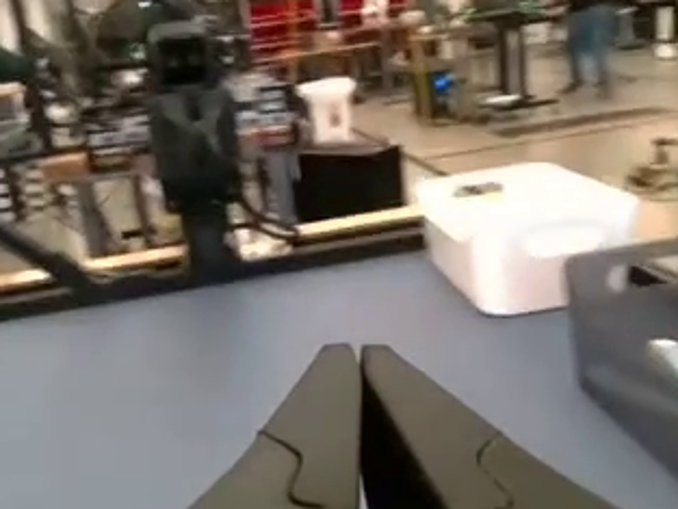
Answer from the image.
The photo places pixel (302,37) at a depth of 475.3 cm.
The camera is separated from pixel (401,401) by 8.5 cm.
From the viewpoint of this photo, pixel (371,414) is 8.6 cm away.
